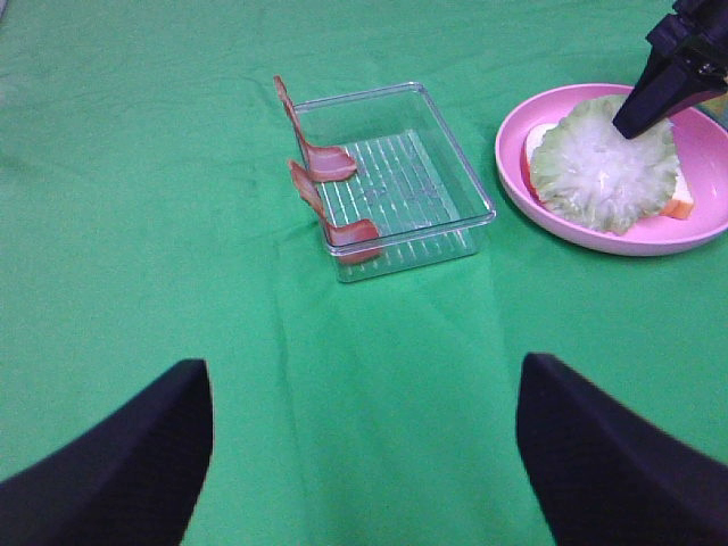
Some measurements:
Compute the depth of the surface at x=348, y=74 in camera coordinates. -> 25.5 inches
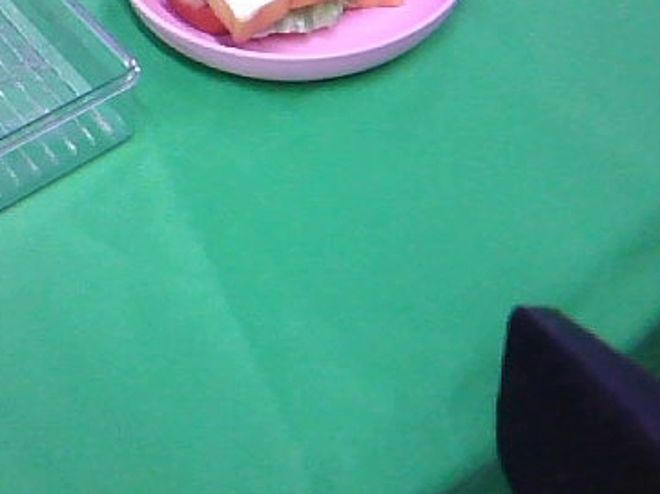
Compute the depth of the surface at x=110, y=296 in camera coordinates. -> 16.0 inches
